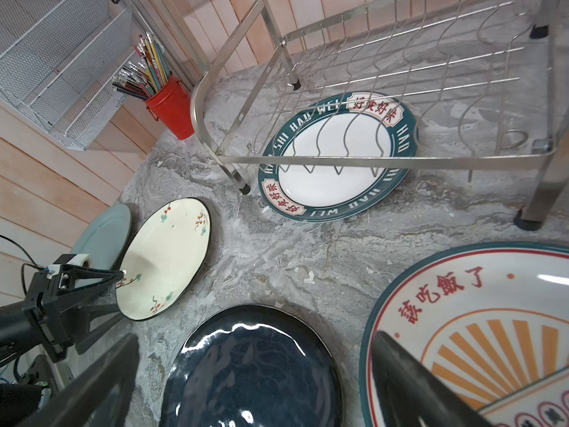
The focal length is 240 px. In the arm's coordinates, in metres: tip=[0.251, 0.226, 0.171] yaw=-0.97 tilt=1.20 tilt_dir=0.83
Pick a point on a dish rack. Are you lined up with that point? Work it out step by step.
Dish rack: at (463, 61)
Going straight down, the gripper lands at: (341, 378)
Offset right in the picture ≈ 0.221 m
Offset up in the picture ≈ 0.302 m
Picture right, in the arm's axes = (cos(yaw), sin(yaw)) = (cos(-0.97), sin(-0.97)) = (0.565, -0.825)
Picture up, in the arm's axes = (-sin(yaw), cos(yaw)) = (0.825, 0.565)
Move = offset right × picture right + offset up × picture up = 0.221 × (0.565, -0.825) + 0.302 × (0.825, 0.565) = (0.374, -0.012) m
Target = tip + move = (0.251, 0.226) + (0.374, -0.012) = (0.625, 0.214) m
Distance to move = √(0.374² + (-0.012)²) = 0.374 m
Lined up (within 0.02 m)? 0.374 ≥ 0.02, so no
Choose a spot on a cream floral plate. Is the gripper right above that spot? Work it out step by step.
Cream floral plate: at (162, 261)
Going straight down, the gripper lands at: (341, 378)
Offset right in the picture ≈ -0.263 m
Offset up in the picture ≈ 0.170 m
Picture right, in the arm's axes = (cos(yaw), sin(yaw)) = (cos(-0.97), sin(-0.97)) = (0.565, -0.825)
Picture up, in the arm's axes = (-sin(yaw), cos(yaw)) = (0.825, 0.565)
Move = offset right × picture right + offset up × picture up = -0.263 × (0.565, -0.825) + 0.170 × (0.825, 0.565) = (-0.008, 0.313) m
Target = tip + move = (0.251, 0.226) + (-0.008, 0.313) = (0.243, 0.539) m
Distance to move = √((-0.008)² + 0.313²) = 0.313 m
Lined up (within 0.02 m)? 0.313 ≥ 0.02, so no
